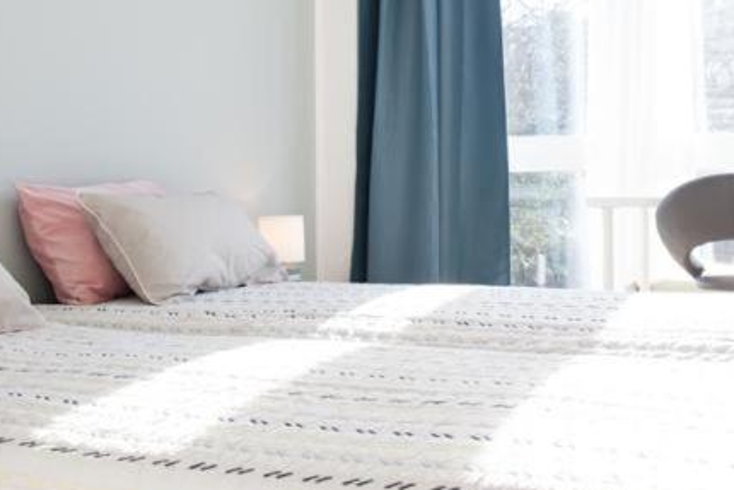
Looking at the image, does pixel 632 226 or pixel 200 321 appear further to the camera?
pixel 632 226

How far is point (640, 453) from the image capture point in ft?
4.46

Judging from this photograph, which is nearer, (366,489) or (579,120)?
(366,489)

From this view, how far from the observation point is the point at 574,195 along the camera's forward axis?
4.66 m

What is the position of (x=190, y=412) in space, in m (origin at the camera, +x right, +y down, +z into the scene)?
(-0.24, 0.23, 1.68)

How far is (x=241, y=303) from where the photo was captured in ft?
9.20

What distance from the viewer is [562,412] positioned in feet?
5.19

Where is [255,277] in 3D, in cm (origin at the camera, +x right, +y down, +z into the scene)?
(-29, 8, 316)

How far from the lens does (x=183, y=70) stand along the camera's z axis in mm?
3618

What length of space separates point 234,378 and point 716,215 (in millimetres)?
2097

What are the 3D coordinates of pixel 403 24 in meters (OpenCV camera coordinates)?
(0.13, -0.80, 4.17)

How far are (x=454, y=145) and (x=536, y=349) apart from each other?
2.04 m

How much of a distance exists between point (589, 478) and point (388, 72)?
10.0 ft

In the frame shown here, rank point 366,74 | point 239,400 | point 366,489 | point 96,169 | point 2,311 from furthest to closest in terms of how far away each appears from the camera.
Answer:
point 366,74
point 96,169
point 2,311
point 239,400
point 366,489

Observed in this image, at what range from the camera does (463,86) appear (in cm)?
413

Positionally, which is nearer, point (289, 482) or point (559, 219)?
point (289, 482)

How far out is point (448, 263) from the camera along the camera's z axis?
13.9ft

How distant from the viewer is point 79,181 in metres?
3.25

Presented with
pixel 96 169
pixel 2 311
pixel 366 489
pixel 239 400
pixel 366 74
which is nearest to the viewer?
pixel 366 489

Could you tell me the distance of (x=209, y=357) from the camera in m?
2.11

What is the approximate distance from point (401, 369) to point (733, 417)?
1.97 feet

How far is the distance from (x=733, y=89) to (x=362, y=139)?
1515 mm

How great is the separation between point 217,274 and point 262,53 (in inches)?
47.9
